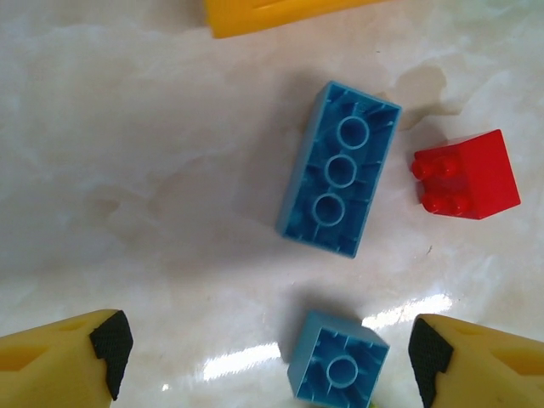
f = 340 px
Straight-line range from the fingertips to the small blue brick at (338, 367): 6.5 cm.
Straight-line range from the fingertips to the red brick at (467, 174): 9.7 cm.
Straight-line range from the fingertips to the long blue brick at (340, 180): 6.7 cm.
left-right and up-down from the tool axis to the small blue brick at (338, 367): Right 3.0 cm, then down 5.1 cm.
